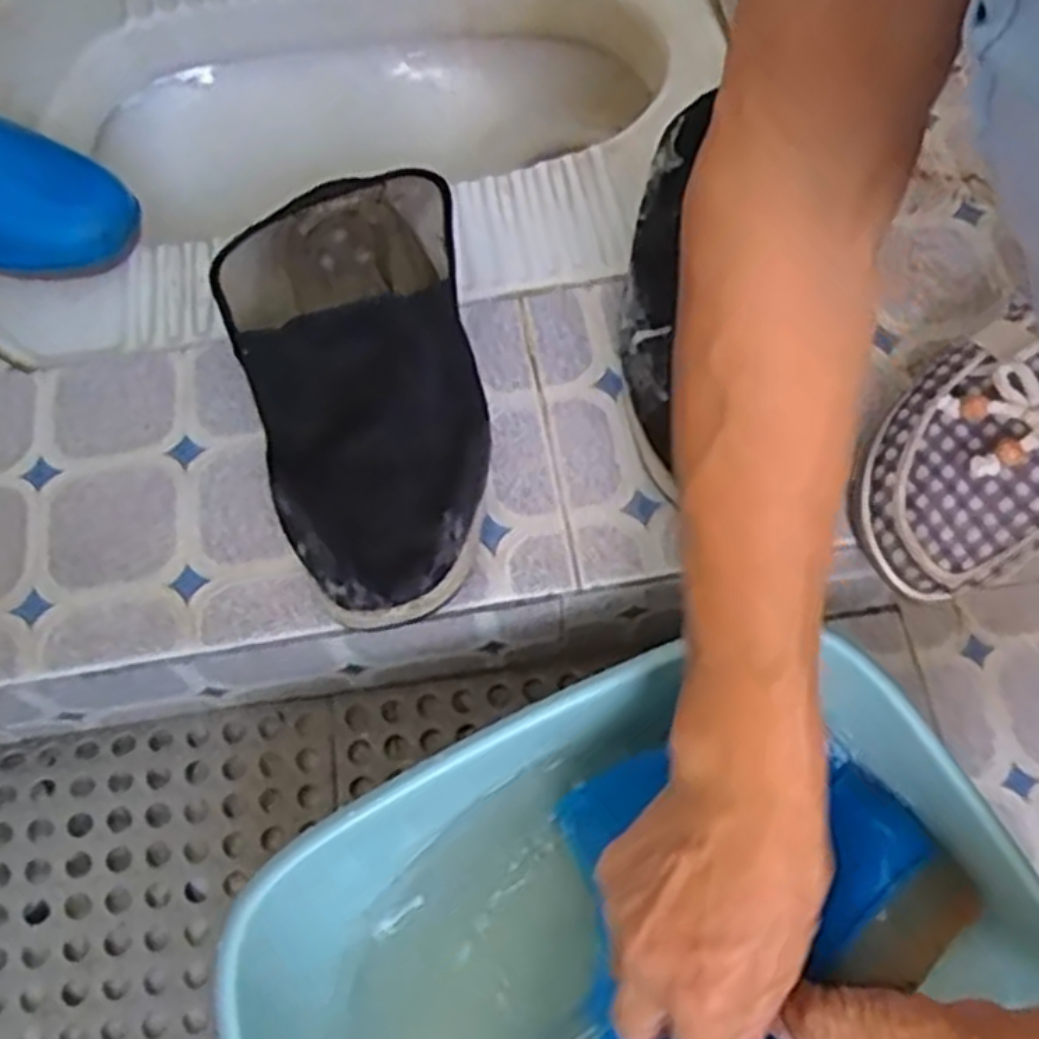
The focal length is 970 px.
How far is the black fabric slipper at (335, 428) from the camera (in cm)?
48.7
